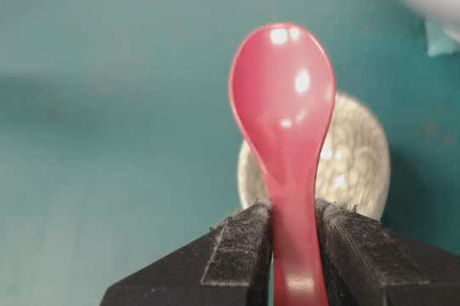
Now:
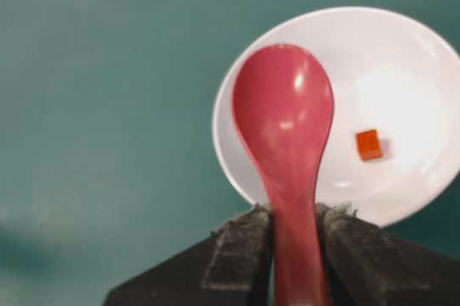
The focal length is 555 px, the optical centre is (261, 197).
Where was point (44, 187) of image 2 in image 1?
[111, 41]
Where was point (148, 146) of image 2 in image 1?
[243, 0]
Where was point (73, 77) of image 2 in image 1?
out of view
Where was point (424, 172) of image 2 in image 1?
out of view
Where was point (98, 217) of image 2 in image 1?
[175, 70]
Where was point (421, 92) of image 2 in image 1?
out of view
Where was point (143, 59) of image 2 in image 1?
out of view
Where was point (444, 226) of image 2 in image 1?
out of view
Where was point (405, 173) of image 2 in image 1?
out of view
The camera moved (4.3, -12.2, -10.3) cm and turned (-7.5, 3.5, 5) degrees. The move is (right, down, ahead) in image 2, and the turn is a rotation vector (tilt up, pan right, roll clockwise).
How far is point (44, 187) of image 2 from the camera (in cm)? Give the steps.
Match in image 1: (111, 41)
Lens distortion: small
With the camera's turn undone = (111, 41) rotated by (7.5, -3.5, -5) degrees = (49, -28)
Disparity in y = -28 - 187 = -215 px
Pixels from centre = -28 - 197 = -225 px
Depth = (focal length · move down - pixels from centre · move ahead) / disparity = (555 · (-12.2) - (-225) · (-10.3)) / (-215) = (-6771 - 2317.5) / (-215) = -9088.5 / (-215) = 42.3 cm
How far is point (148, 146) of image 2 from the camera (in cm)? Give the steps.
Match in image 1: (243, 0)
Lens distortion: small
With the camera's turn undone = (243, 0) rotated by (7.5, -3.5, -5) degrees = (185, -83)
Disparity in y = -83 - 146 = -229 px
Pixels from centre = -83 - 197 = -280 px
Depth = (focal length · move down - pixels from centre · move ahead) / disparity = (555 · (-12.2) - (-280) · (-10.3)) / (-229) = (-6771 - 2884) / (-229) = -9655 / (-229) = 42.2 cm
